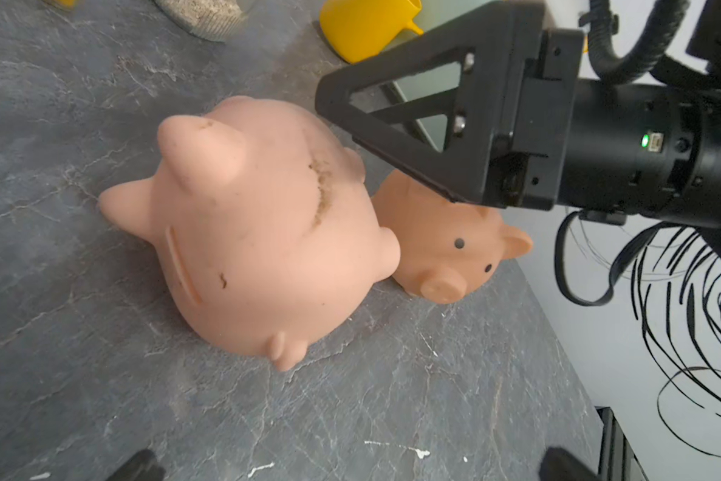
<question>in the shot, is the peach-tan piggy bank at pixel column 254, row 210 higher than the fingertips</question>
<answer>yes</answer>
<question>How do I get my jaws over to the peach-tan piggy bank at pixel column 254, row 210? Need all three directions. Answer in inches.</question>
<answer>left by 1.4, up by 1.0 and forward by 3.0</answer>
